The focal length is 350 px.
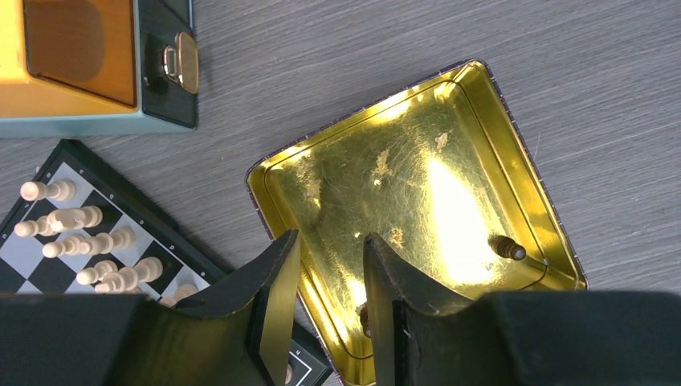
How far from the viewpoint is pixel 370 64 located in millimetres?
268

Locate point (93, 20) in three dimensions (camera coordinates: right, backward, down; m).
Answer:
(-0.120, -0.170, -0.088)

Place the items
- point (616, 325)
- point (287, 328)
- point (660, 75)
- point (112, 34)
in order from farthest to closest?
point (660, 75) > point (112, 34) > point (287, 328) > point (616, 325)

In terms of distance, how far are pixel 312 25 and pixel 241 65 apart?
0.212ft

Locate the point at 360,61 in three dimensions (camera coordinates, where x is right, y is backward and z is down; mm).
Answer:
(19, -269, -105)

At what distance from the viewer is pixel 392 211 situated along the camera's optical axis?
0.269 meters

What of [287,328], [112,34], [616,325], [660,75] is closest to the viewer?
[616,325]

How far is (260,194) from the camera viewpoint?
0.242 meters

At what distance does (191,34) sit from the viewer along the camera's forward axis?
0.271 meters

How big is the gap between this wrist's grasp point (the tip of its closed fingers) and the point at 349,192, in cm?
12.4

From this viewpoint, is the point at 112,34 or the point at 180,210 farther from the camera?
the point at 180,210

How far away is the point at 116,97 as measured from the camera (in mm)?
185

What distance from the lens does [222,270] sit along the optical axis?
269mm

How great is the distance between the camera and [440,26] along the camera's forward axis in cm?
26.3

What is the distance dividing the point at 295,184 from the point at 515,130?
158mm

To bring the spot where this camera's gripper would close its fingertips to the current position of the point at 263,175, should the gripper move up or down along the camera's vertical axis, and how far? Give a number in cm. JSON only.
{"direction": "up", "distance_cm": 3.4}

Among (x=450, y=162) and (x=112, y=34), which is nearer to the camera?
(x=112, y=34)

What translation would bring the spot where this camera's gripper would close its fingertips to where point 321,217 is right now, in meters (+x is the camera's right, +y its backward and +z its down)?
(-0.008, -0.123, -0.002)

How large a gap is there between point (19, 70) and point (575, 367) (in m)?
0.189

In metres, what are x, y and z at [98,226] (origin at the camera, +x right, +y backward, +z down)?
(-0.188, -0.272, 0.023)

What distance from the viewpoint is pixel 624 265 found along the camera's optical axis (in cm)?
26.1

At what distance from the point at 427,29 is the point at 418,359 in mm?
265

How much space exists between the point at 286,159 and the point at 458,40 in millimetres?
160

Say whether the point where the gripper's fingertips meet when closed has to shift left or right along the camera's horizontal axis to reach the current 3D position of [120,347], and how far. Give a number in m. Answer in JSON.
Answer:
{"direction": "left", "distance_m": 0.017}

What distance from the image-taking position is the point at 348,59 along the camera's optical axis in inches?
10.61

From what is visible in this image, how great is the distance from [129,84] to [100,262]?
0.148 metres
